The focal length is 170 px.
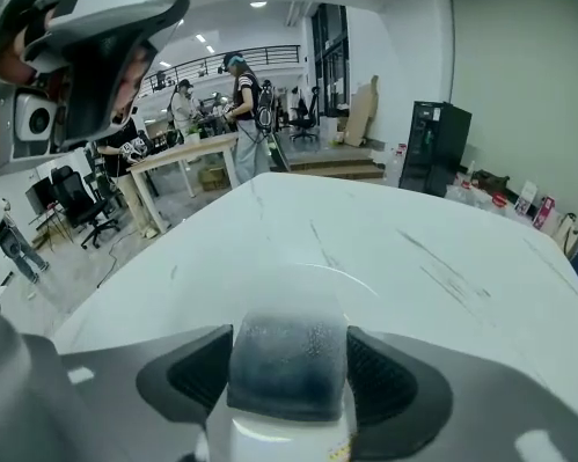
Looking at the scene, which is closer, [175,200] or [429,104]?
[429,104]

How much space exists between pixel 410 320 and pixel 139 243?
2.37 metres

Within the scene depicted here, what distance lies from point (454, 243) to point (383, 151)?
125.43 inches

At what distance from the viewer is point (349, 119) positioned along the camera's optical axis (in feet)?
10.94

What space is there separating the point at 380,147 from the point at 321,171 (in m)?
1.30

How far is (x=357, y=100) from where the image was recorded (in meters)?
2.98

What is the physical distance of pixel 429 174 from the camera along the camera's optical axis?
133.3cm

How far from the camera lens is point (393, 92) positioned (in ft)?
6.83

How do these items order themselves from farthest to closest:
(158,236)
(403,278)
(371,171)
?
(371,171), (158,236), (403,278)

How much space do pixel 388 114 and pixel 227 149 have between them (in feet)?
8.66

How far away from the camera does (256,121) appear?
1534 millimetres

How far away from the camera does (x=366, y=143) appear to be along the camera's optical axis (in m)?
3.14

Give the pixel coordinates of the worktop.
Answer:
[434,262]

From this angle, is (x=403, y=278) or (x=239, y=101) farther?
(x=239, y=101)

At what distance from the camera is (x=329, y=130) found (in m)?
3.50

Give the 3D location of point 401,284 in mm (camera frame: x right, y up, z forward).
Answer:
(84, -39, 114)

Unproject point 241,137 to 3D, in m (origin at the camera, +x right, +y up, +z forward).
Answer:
(-0.472, 0.942, 1.629)

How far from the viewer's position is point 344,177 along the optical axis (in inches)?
97.18

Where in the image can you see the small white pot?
[277,447]
